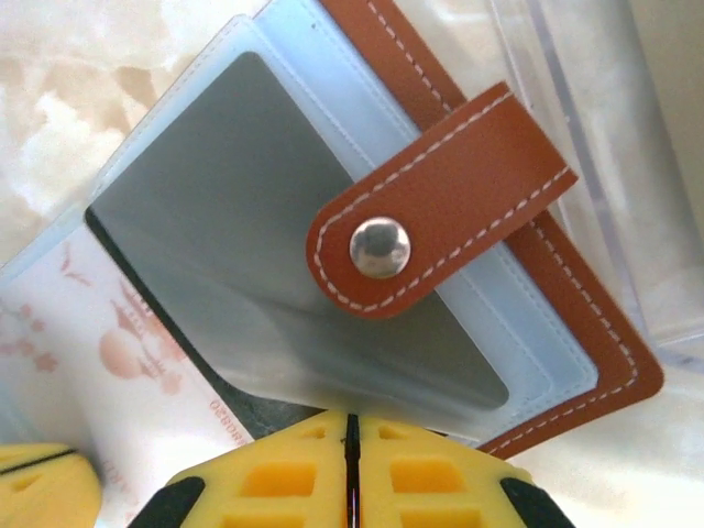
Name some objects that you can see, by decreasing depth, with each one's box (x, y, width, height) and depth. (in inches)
- grey plastic card: [87, 53, 421, 367], 3.6 in
- clear plastic container: [398, 0, 306, 372], 3.4 in
- brown leather card holder: [307, 0, 356, 458], 2.7 in

